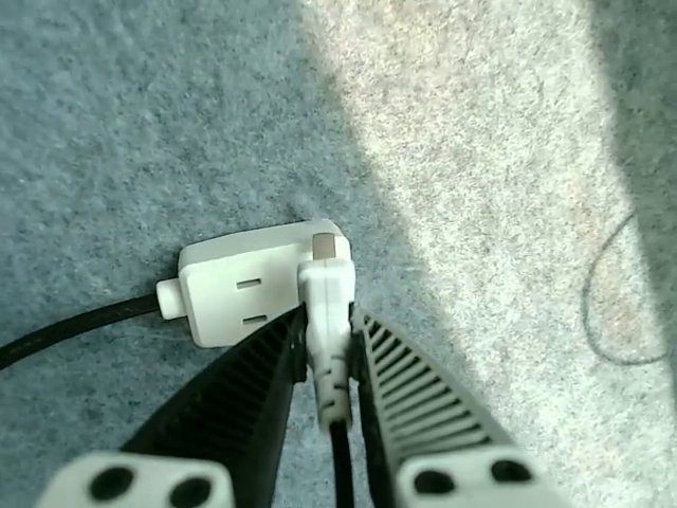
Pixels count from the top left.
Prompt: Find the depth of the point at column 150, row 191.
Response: 13.8 centimetres

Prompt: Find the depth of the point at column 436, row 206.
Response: 16.5 centimetres

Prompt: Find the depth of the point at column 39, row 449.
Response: 16.3 centimetres

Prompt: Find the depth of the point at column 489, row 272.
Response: 18.2 centimetres

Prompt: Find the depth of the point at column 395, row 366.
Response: 10.3 centimetres

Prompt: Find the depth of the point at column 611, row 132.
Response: 17.2 centimetres

